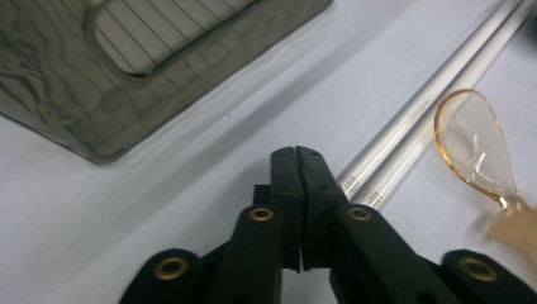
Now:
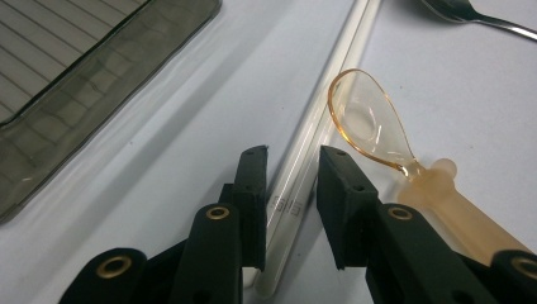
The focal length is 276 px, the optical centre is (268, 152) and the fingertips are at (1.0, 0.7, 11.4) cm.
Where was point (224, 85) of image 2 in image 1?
[325, 78]
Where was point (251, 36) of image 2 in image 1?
[358, 36]
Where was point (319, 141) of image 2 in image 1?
[412, 147]
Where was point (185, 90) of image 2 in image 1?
[286, 76]
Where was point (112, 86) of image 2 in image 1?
[221, 60]
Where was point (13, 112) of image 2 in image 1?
[134, 69]
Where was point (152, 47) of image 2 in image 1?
[265, 29]
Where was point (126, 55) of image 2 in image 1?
[239, 33]
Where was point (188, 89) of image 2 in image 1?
[289, 75]
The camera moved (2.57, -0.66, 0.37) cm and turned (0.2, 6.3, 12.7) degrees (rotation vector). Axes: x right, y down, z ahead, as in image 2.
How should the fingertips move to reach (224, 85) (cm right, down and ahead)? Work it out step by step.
Same point in image 1: (325, 78)
Lens distortion: small
Corrected for the turn = (325, 78) rotated by (-0.2, -6.3, -12.7) degrees = (277, 73)
Parallax in x = 277 - 224 = 53 px
Pixels from centre = 277 - 268 = 9 px
Depth = (focal length * move right - pixels from centre * move ahead) / parallax = (276 * 2.57 - 9 * 0.37) / 53 = (709.32 - 3.33) / 53 = 705.99 / 53 = 13.3 cm
Right of the camera = (x - centre x) * depth / focal length = (224 - 268) * 13.3 / 276 = -2.1 cm
Down from the camera = (y - centre y) * depth / focal length = (85 - 152) * 13.3 / 276 = -3.2 cm
From the fingertips = (right, down, depth) - fingertips = (-2.1, -3.2, 13.3) - (1.0, 0.7, 11.4) = (-3.1, -3.9, 1.9) cm
Would the fingertips close on that exact spot? no
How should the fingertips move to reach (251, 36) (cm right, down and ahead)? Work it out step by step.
Same point in image 1: (358, 36)
Lens distortion: small
Corrected for the turn = (358, 36) rotated by (-0.2, -6.3, -12.7) degrees = (299, 27)
Parallax in x = 299 - 251 = 48 px
Pixels from centre = 299 - 268 = 31 px
Depth = (focal length * move right - pixels from centre * move ahead) / parallax = (276 * 2.57 - 31 * 0.37) / 48 = (709.32 - 11.47) / 48 = 697.85 / 48 = 14.5 cm
Right of the camera = (x - centre x) * depth / focal length = (251 - 268) * 14.5 / 276 = -0.9 cm
Down from the camera = (y - centre y) * depth / focal length = (36 - 152) * 14.5 / 276 = -6.1 cm
From the fingertips = (right, down, depth) - fingertips = (-0.9, -6.1, 14.5) - (1.0, 0.7, 11.4) = (-1.9, -6.8, 3.1) cm
Would the fingertips close on that exact spot? no
